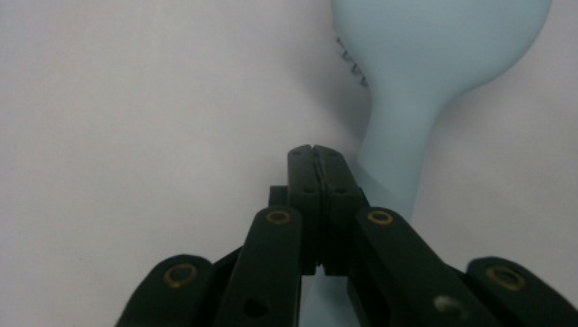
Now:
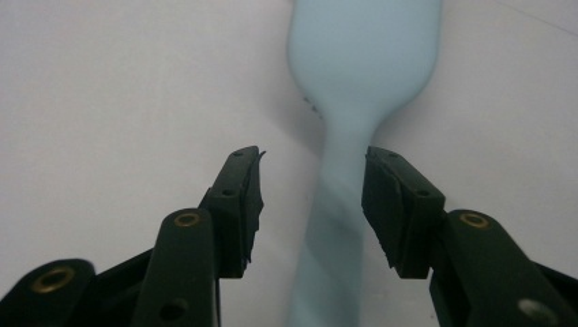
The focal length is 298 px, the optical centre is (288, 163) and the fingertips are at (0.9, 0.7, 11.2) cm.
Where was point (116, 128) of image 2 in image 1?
[102, 86]
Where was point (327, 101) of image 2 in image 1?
[382, 77]
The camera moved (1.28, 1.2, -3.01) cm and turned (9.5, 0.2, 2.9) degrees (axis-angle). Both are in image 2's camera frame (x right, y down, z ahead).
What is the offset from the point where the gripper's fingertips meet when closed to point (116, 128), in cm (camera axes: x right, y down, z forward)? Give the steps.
Match in image 1: (102, 86)
Lens distortion: small
Corrected for the turn = (102, 86) rotated by (-9.5, -0.2, -2.9) degrees = (103, 146)
Disparity in y = 146 - 128 = 18 px
Pixels from centre = 146 - 163 = -17 px
Depth = (focal length * move down - pixels from centre * move ahead) / disparity = (298 * 1.2 - (-17) * (-3.01)) / 18 = (357.6 - 51.17) / 18 = 306.43 / 18 = 17.0 cm
Right of the camera = (x - centre x) * depth / focal length = (116 - 288) * 17.0 / 298 = -9.8 cm
Down from the camera = (y - centre y) * depth / focal length = (128 - 163) * 17.0 / 298 = -2.0 cm
From the fingertips = (right, down, depth) - fingertips = (-9.8, -2.0, 17.0) - (0.9, 0.7, 11.2) = (-10.7, -2.7, 5.8) cm
Would the fingertips close on that exact spot? no
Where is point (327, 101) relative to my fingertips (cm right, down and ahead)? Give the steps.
Match in image 1: (382, 77)
Lens distortion: small
Corrected for the turn = (382, 77) rotated by (-9.5, -0.2, -2.9) degrees = (375, 124)
Disparity in x = 375 - 327 = 48 px
Pixels from centre = 375 - 288 = 87 px
Depth = (focal length * move right - pixels from centre * move ahead) / disparity = (298 * 1.28 - 87 * (-3.01)) / 48 = (381.44 - (-261.87)) / 48 = 643.31 / 48 = 13.4 cm
Right of the camera = (x - centre x) * depth / focal length = (327 - 288) * 13.4 / 298 = 1.8 cm
Down from the camera = (y - centre y) * depth / focal length = (101 - 163) * 13.4 / 298 = -2.8 cm
From the fingertips = (right, down, depth) - fingertips = (1.8, -2.8, 13.4) - (0.9, 0.7, 11.2) = (0.9, -3.5, 2.2) cm
Would the fingertips close on that exact spot? no
